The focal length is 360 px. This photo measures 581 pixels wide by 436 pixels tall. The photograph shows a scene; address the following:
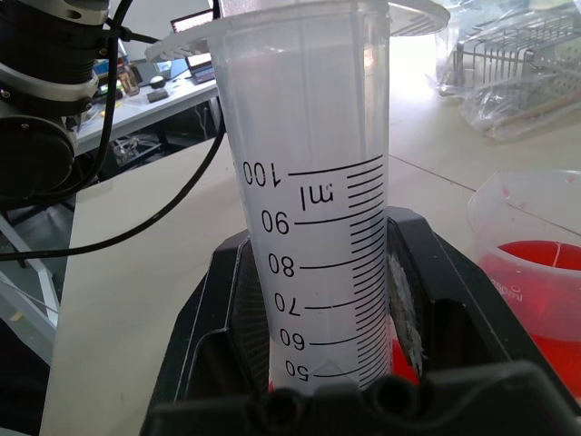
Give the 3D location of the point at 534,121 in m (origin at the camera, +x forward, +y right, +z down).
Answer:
(0.393, 0.276, -0.107)

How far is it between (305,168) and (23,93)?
0.22 m

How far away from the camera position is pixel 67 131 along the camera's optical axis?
23.6cm

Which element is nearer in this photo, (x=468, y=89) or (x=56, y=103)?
(x=56, y=103)

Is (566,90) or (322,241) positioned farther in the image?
(566,90)

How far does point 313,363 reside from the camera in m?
0.08

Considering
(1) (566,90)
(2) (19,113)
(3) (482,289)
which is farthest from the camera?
(1) (566,90)

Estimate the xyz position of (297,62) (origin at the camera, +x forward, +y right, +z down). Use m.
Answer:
(0.060, 0.002, -0.026)

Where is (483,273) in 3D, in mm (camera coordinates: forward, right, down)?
(63, 35, 10)

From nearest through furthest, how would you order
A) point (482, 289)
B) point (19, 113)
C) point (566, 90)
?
point (482, 289), point (19, 113), point (566, 90)

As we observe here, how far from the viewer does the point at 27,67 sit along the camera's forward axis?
0.20 meters

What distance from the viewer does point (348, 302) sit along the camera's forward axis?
0.250 ft

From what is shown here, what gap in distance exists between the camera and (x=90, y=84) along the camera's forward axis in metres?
0.22

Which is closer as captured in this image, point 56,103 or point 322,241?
point 322,241

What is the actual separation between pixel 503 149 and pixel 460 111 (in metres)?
0.09

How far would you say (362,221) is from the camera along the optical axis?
2.78 inches

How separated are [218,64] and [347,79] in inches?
0.95

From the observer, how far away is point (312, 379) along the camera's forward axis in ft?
0.28

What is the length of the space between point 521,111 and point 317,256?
0.43 meters

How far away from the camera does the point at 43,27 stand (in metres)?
0.19

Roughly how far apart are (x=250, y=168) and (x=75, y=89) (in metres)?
0.20

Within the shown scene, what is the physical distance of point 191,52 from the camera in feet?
0.23

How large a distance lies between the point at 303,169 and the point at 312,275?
2.2 centimetres
